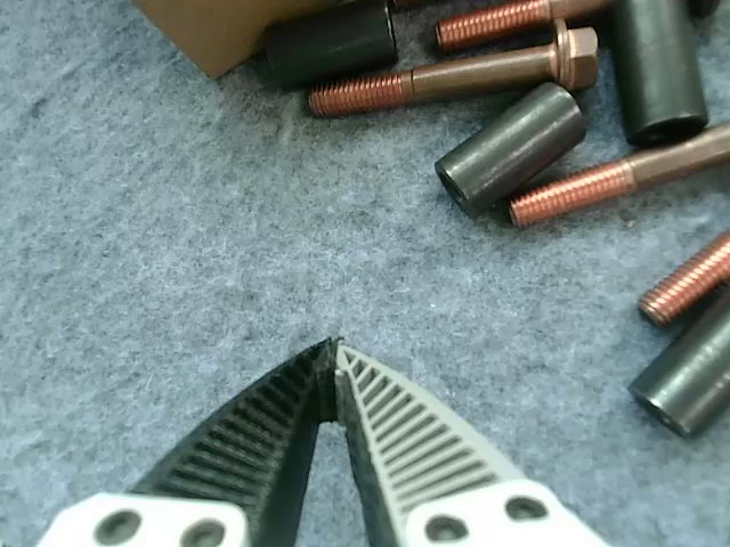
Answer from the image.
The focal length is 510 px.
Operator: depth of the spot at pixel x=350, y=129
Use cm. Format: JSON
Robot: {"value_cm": 14.8}
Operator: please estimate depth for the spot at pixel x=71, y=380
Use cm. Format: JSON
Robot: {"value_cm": 15.6}
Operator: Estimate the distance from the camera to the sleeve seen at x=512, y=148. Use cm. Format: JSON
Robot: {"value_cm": 12.3}
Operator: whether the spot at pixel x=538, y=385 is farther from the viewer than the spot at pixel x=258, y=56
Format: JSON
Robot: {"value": false}
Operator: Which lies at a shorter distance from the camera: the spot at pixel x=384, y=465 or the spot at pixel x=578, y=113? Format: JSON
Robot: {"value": "spot at pixel x=384, y=465"}
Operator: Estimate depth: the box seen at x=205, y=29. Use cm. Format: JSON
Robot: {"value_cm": 13.7}
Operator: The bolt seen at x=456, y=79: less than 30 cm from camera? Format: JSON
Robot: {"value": true}
